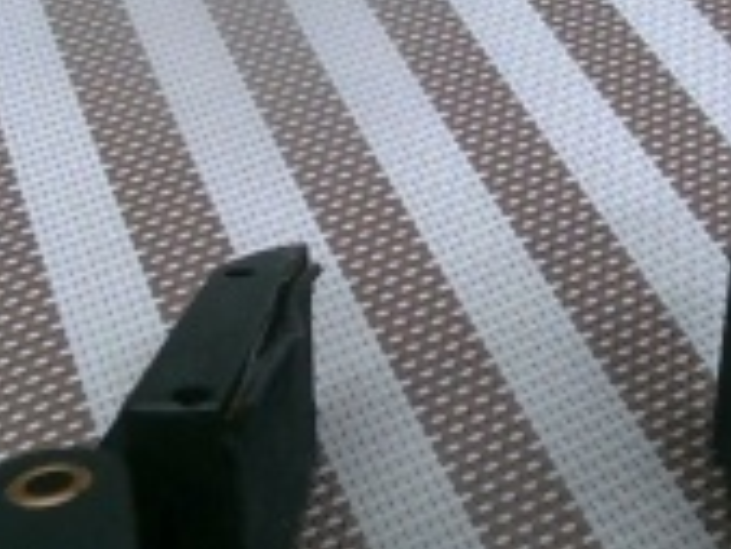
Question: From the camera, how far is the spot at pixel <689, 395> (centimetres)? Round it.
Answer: The spot at pixel <689, 395> sits about 11 centimetres away.

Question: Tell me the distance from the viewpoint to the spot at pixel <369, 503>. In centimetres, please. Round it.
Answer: Close to 10 centimetres.

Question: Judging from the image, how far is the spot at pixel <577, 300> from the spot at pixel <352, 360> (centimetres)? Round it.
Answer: About 3 centimetres, straight-line.

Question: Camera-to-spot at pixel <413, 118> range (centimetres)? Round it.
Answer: Its depth is about 13 centimetres.

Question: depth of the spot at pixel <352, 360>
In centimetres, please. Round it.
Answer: 11 centimetres, roughly.

